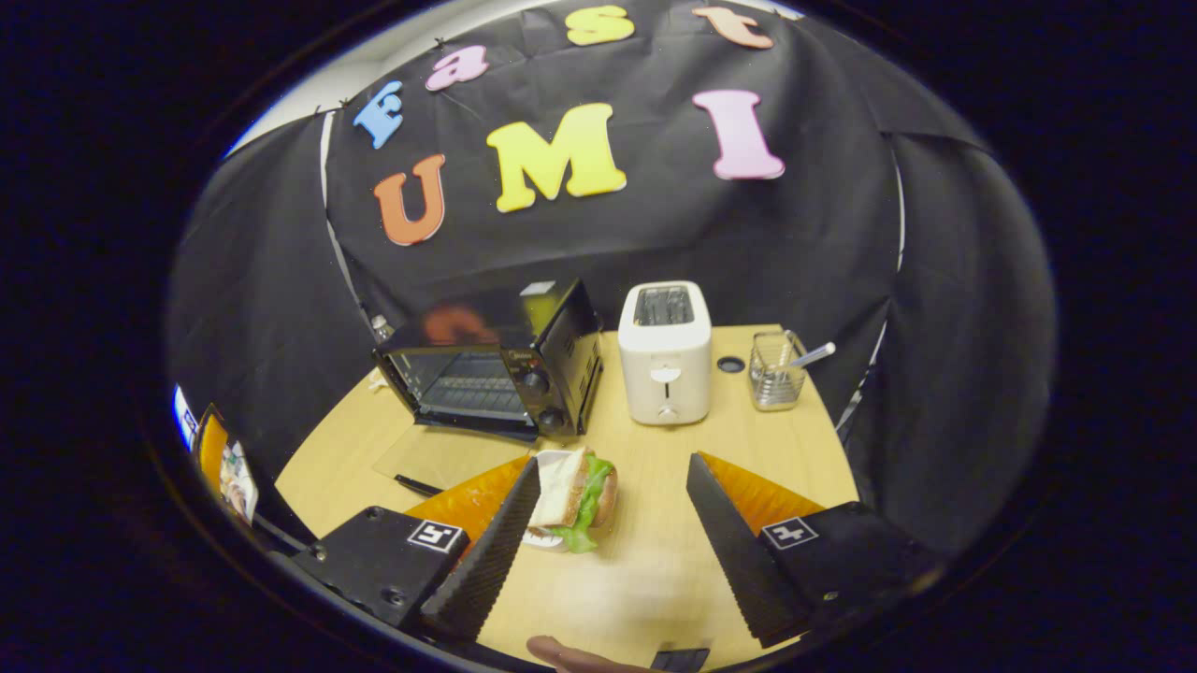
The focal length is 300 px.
Prompt: To reach where the cream toaster at x=670, y=339 sits, must the sandwich at x=580, y=479 move closer to the camera or farther from the camera?
Response: farther

Prompt: With respect to the picture, does the cream toaster at x=670, y=339 head down or up to reach the sandwich at x=580, y=479?
Response: down

Prompt: For grasp planning: is the width of the cream toaster at x=670, y=339 less than 21 cm? Answer yes or no.
Response: yes

